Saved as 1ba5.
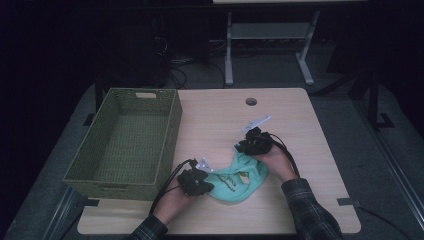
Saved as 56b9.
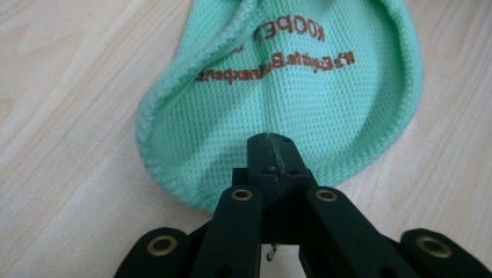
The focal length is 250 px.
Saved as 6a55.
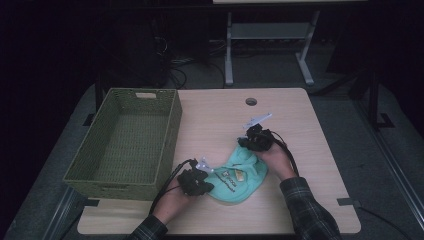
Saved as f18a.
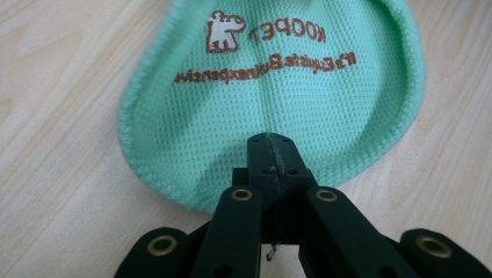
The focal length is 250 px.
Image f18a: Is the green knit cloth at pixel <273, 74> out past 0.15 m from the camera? no
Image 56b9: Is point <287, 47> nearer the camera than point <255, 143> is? no
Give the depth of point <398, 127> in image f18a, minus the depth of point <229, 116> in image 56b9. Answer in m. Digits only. 0.024
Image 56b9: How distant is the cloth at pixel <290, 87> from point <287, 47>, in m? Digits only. 0.022
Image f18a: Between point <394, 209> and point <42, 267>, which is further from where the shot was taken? point <394, 209>
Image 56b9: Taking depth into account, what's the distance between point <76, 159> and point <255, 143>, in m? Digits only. 0.077
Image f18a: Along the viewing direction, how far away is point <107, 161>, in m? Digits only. 0.107
